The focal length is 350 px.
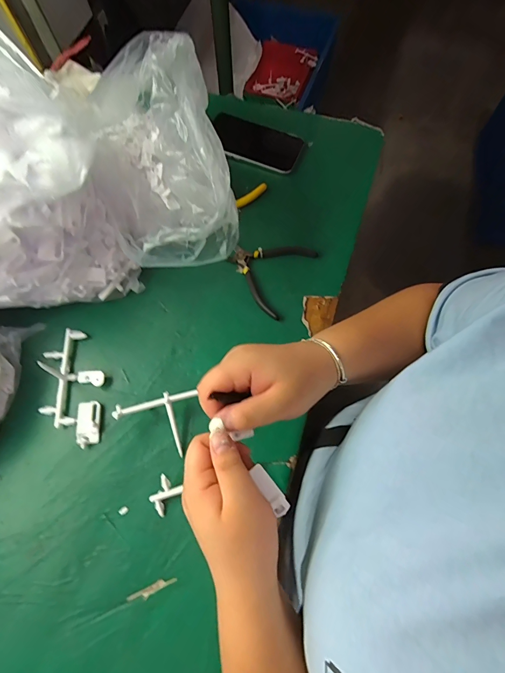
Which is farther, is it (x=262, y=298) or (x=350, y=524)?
(x=262, y=298)

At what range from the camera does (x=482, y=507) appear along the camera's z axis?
0.647 ft

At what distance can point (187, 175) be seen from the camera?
422 mm

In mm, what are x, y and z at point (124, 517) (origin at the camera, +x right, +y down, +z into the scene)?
(-140, 197, 383)

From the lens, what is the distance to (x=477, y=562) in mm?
186

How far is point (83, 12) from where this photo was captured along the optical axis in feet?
2.109

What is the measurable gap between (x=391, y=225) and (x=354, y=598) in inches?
67.40

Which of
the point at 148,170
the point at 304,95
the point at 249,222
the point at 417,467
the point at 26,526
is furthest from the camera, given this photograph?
the point at 304,95

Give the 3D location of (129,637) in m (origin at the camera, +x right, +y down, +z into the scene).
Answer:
(-0.121, 0.296, 0.346)

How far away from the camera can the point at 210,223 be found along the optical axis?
0.367 m

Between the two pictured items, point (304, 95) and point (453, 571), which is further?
point (304, 95)

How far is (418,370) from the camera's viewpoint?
0.884ft

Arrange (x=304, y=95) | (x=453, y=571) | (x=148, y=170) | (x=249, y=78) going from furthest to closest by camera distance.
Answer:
(x=249, y=78), (x=304, y=95), (x=148, y=170), (x=453, y=571)

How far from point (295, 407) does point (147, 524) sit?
9.11 inches

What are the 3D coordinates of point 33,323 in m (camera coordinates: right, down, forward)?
(-0.281, -0.017, 0.449)

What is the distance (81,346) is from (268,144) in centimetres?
40.0

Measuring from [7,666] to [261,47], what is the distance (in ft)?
6.530

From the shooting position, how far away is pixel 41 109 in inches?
9.83

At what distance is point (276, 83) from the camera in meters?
1.557

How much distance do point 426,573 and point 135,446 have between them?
315 millimetres

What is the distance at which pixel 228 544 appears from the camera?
0.803 feet

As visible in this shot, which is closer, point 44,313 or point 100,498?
point 100,498

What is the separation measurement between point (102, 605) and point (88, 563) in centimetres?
4.2
